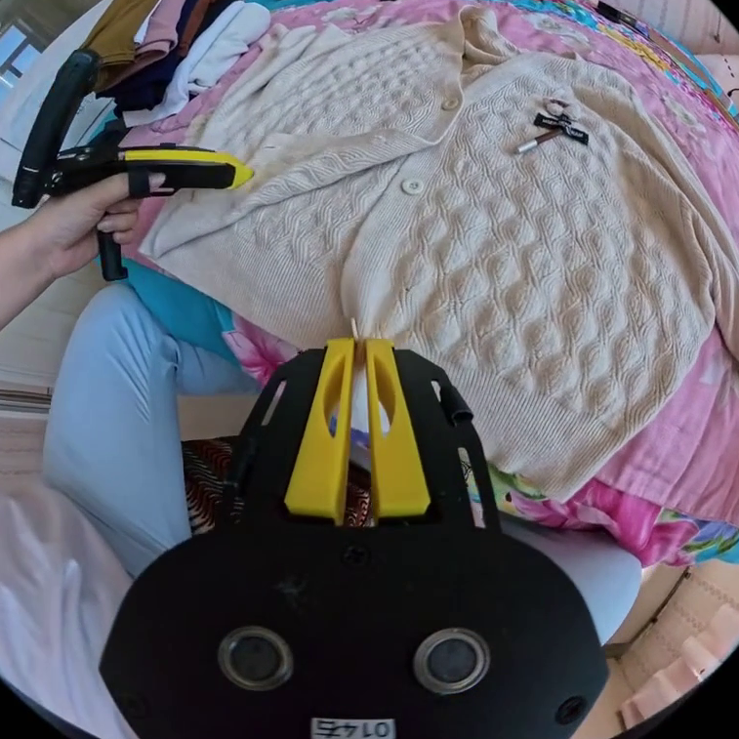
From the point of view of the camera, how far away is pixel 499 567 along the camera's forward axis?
0.045 meters

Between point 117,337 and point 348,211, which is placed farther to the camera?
point 117,337

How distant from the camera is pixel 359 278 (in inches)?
6.88

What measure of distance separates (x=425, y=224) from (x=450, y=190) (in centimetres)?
3.6

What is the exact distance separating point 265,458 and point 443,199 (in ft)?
0.640

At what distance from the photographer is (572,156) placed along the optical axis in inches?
5.84

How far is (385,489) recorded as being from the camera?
0.065 meters

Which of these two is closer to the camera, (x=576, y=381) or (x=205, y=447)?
(x=576, y=381)

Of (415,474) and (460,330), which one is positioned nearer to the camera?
(415,474)

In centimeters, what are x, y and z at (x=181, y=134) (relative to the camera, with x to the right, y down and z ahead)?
(-26.8, -32.7, 23.9)

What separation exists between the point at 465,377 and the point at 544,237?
0.366 ft

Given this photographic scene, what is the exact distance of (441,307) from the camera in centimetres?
16.6

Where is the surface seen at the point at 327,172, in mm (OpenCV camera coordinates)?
(-33, -157, 183)

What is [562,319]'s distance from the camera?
0.483 ft

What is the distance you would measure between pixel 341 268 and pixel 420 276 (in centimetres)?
5.5

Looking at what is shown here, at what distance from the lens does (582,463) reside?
0.494 ft

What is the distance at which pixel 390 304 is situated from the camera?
0.563ft

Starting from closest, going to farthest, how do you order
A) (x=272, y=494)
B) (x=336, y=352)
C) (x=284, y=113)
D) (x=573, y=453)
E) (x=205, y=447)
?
1. (x=272, y=494)
2. (x=336, y=352)
3. (x=573, y=453)
4. (x=284, y=113)
5. (x=205, y=447)

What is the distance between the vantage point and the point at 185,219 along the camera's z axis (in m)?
0.210

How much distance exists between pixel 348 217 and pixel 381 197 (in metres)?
0.030

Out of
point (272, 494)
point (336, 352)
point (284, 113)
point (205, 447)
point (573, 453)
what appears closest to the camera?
point (272, 494)

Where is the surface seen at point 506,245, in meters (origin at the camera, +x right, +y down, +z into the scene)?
(0.092, -0.080, 0.158)

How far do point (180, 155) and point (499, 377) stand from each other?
30.8 centimetres
